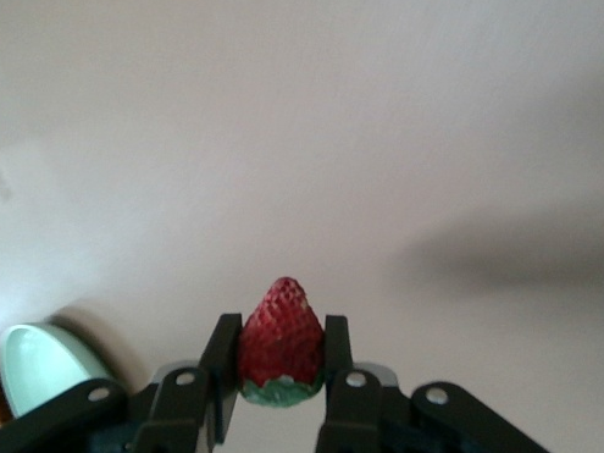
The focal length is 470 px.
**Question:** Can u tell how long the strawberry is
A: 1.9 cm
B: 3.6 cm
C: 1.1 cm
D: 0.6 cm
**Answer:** B: 3.6 cm

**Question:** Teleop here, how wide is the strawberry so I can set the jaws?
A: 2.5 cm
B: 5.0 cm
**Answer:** A: 2.5 cm

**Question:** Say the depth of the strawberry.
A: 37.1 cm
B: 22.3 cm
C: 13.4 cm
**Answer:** C: 13.4 cm

